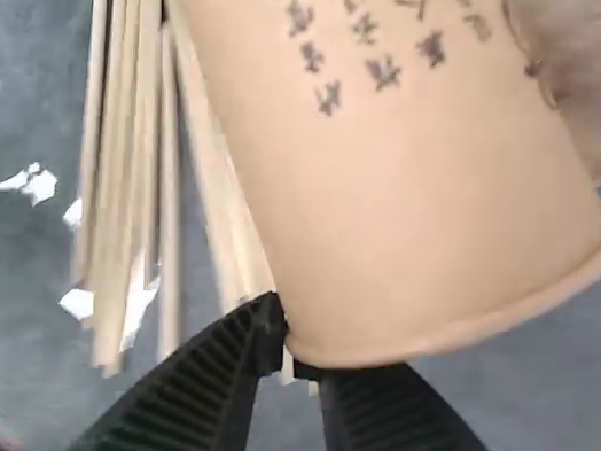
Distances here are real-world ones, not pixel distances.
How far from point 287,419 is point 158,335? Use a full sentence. The distance separating point 158,335 and point 287,419 is roughly 2.8 inches.
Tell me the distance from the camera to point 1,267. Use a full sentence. Point 1,267 appears at a camera distance of 9.5 inches.
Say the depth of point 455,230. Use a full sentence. Relative to the camera, point 455,230 sits at a depth of 3.4 inches.
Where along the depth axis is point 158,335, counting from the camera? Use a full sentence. Point 158,335 is at a depth of 9.5 inches.
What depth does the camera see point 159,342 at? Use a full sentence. In this image, the depth of point 159,342 is roughly 9.5 inches.
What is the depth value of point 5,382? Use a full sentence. Point 5,382 is at a depth of 9.5 inches.
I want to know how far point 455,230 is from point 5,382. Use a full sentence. Measured in 3D, the distance from point 455,230 to point 5,382 is 9.2 inches.
